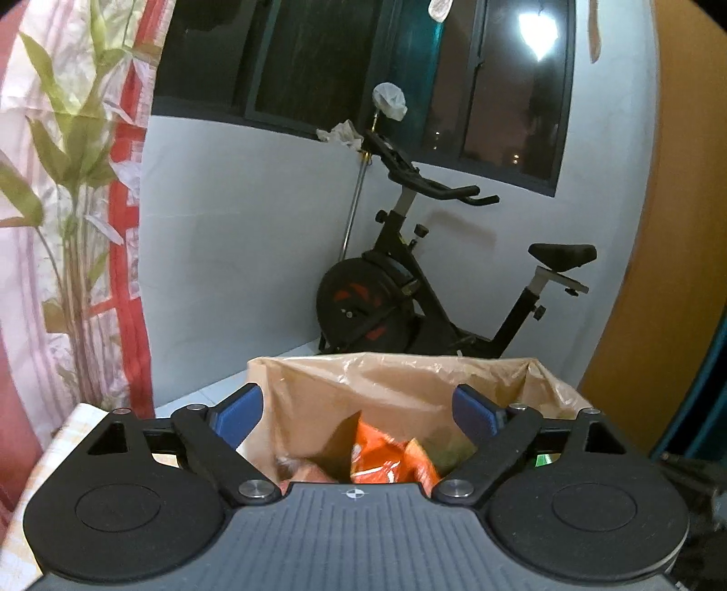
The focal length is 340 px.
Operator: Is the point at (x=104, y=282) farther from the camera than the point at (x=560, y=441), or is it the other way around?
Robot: The point at (x=104, y=282)
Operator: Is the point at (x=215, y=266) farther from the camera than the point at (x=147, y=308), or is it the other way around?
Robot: The point at (x=215, y=266)
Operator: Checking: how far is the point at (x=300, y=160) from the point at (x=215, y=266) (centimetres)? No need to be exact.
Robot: Approximately 54 cm
